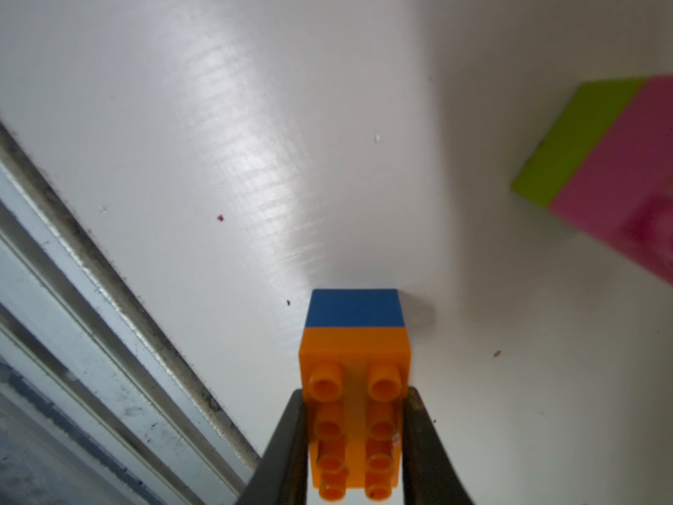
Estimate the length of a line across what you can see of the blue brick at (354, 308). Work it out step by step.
Real size ≈ 3.2 cm
Opposite edges: (308, 308), (401, 308)
Size in the image = 401 − 308 = 93 px
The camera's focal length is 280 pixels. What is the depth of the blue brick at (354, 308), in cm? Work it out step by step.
Distance from the camera = focal length × real size / size in the image = 280 × 3.2 / 93 = 9.6 cm
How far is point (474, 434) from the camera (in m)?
0.146
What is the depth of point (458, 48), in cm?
7.5
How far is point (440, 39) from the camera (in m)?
0.074
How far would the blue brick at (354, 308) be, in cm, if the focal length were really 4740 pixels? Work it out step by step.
Distance from the camera = focal length × real size / size in the image = 4740 × 3.2 / 93 = 163.1 cm
